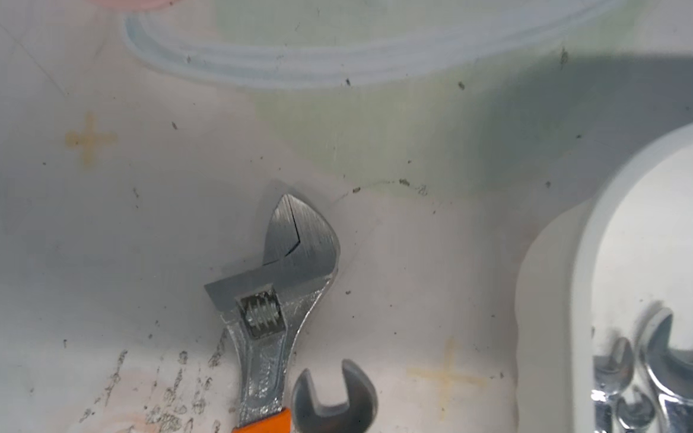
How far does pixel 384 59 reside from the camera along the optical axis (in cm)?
18.9

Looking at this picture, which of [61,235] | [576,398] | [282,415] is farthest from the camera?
[61,235]

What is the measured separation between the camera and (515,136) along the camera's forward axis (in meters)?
0.183

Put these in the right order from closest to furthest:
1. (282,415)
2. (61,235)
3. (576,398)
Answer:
(576,398), (282,415), (61,235)

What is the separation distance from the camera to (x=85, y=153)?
0.181m

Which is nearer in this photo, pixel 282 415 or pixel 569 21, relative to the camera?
pixel 282 415

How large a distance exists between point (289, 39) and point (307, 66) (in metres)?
0.014

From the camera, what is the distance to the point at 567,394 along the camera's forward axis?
107 millimetres

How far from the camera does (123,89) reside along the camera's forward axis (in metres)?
0.185

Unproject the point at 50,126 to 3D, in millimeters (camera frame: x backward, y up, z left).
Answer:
(-183, 38, 135)

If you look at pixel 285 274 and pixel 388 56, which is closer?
pixel 285 274

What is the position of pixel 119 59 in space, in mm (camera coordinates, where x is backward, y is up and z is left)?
(-188, 67, 104)

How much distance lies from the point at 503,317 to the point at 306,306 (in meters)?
0.085

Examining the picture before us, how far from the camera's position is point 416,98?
186 mm

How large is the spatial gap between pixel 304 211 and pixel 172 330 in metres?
0.075

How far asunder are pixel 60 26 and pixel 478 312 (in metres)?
0.225

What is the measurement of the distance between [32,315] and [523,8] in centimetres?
25.4

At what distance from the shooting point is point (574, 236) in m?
0.115

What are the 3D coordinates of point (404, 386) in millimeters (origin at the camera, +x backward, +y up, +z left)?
(-166, -69, -25)

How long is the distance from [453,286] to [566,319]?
0.064m

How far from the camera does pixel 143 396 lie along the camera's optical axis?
0.164 meters

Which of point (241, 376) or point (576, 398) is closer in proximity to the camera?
point (576, 398)

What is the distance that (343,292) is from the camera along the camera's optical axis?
0.172 meters
